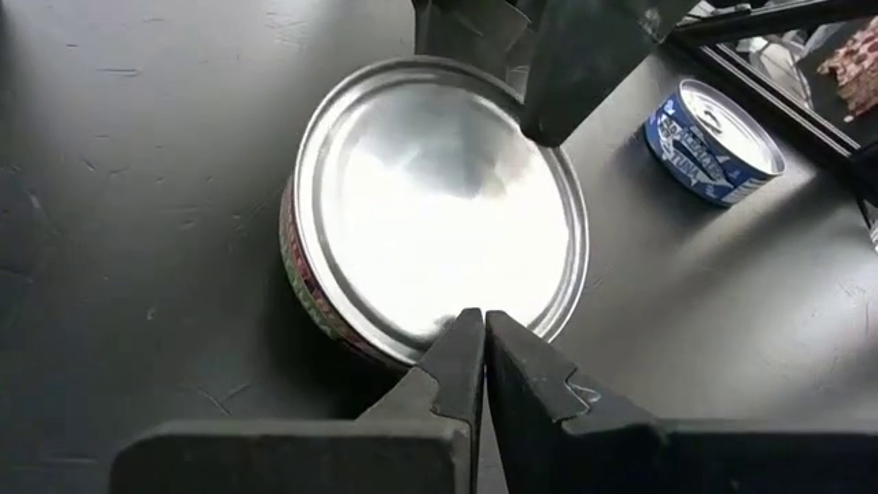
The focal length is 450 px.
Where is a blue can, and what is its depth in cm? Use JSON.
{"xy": [711, 142], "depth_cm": 26.0}
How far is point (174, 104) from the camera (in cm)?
14.6
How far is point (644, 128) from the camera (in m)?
0.30
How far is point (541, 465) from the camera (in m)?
0.07
